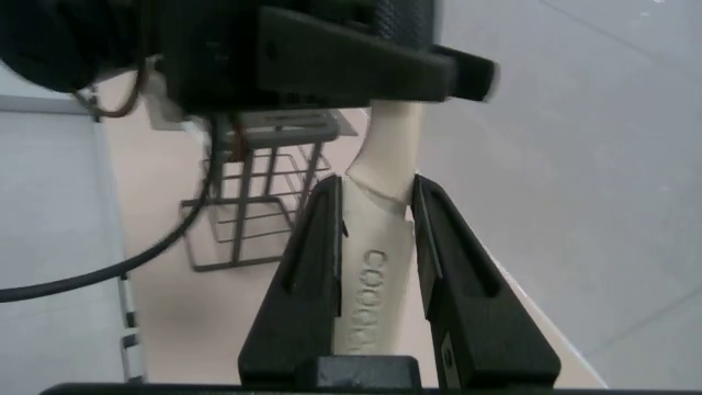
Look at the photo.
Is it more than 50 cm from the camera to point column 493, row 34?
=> Yes
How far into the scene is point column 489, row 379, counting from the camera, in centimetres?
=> ~6.4 cm
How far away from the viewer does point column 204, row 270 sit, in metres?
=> ~0.473 m
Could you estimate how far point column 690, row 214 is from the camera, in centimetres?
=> ~46.6 cm
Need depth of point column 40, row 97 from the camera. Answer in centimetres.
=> ~165.1 cm
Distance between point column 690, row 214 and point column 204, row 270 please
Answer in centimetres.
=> ~64.7 cm
